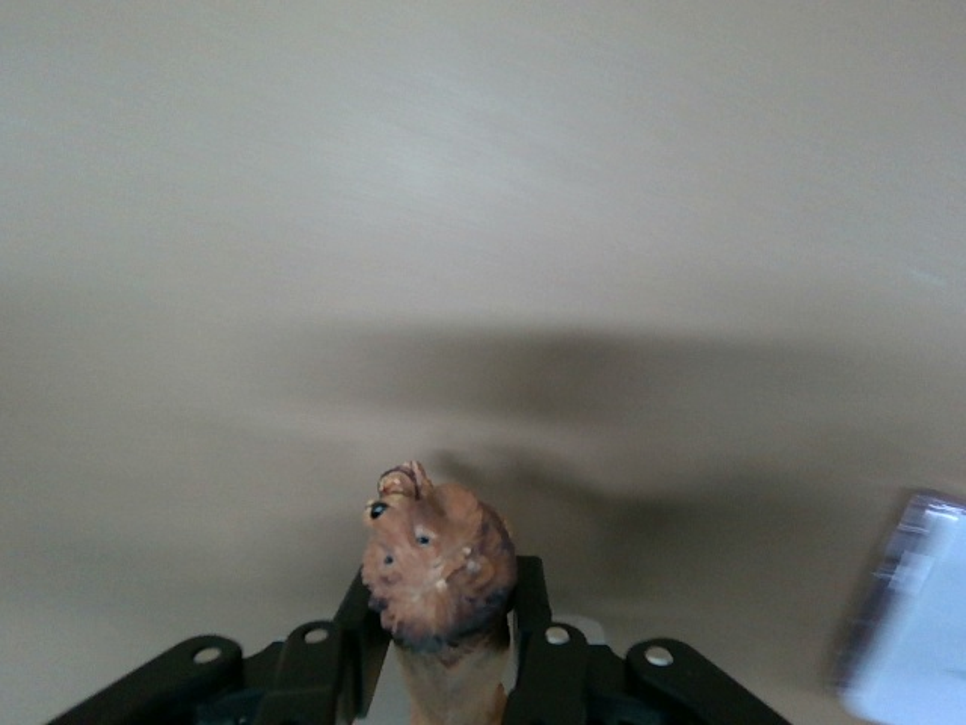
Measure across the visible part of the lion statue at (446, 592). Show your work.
Physical size ≈ 3.1 cm
Endpoints: (369, 592), (512, 592)
Size in the image = 512 - 369 = 143 px
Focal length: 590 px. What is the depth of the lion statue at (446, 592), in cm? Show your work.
Distance = focal length * physical size / size in the image = 590 * 3.1 / 143 = 12.8 cm
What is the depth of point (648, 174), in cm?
19.4
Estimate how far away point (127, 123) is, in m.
0.197
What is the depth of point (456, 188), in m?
0.197
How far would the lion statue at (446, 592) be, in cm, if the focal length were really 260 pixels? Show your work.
Distance = focal length * physical size / size in the image = 260 * 3.1 / 143 = 5.6 cm
